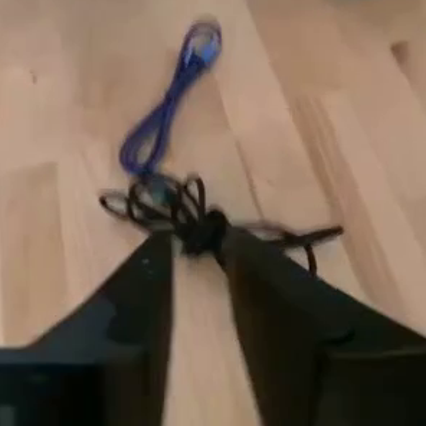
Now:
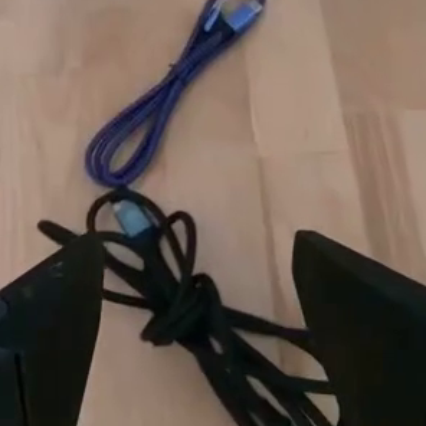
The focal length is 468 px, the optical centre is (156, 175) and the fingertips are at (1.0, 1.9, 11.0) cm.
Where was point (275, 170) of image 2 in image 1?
[247, 143]
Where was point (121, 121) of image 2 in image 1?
[139, 130]
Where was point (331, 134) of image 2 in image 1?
[280, 114]
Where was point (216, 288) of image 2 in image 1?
[223, 215]
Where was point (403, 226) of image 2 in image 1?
[337, 167]
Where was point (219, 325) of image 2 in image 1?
[228, 234]
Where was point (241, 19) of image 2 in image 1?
[207, 54]
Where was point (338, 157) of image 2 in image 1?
[287, 127]
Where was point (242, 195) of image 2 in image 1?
[229, 162]
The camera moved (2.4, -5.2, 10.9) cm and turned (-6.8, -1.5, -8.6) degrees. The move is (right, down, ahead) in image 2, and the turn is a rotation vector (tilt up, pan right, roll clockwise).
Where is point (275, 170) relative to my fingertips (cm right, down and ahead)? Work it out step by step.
In image 1: (247, 143)
Lens distortion: small
Without the rotation = (247, 143) rotated by (6.8, 1.5, 8.6) degrees = (269, 102)
Parallax in y = 102 - 170 = -68 px
Pixels from centre = 102 - 175 = -73 px
Depth = (focal length * move down - pixels from centre * move ahead) / parallax = (468 * (-5.2) - (-73) * 10.9) / (-68) = (-2433.6 - (-795.7)) / (-68) = -1637.9 / (-68) = 24.1 cm
Right of the camera = (x - centre x) * depth / focal length = (275 - 156) * 24.1 / 468 = 6.1 cm
Down from the camera = (y - centre y) * depth / focal length = (170 - 175) * 24.1 / 468 = -0.3 cm
From the fingertips = (right, down, depth) - fingertips = (6.1, -0.3, 24.1) - (1.0, 1.9, 11.0) = (5.1, -2.2, 13.1) cm
Is that point where the fingertips would close? no
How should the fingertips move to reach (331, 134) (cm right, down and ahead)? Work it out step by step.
In image 1: (280, 114)
Lens distortion: small
Without the rotation = (280, 114) rotated by (6.8, 1.5, 8.6) degrees = (308, 77)
Parallax in y = 77 - 134 = -57 px
Pixels from centre = 77 - 175 = -98 px
Depth = (focal length * move down - pixels from centre * move ahead) / parallax = (468 * (-5.2) - (-98) * 10.9) / (-57) = (-2433.6 - (-1068.2)) / (-57) = -1365.4 / (-57) = 24.0 cm
Right of the camera = (x - centre x) * depth / focal length = (331 - 156) * 24.0 / 468 = 9.0 cm
Down from the camera = (y - centre y) * depth / focal length = (134 - 175) * 24.0 / 468 = -2.1 cm
From the fingertips = (right, down, depth) - fingertips = (9.0, -2.1, 24.0) - (1.0, 1.9, 11.0) = (8.0, -4.0, 13.0) cm
Is that point where the fingertips would close? no
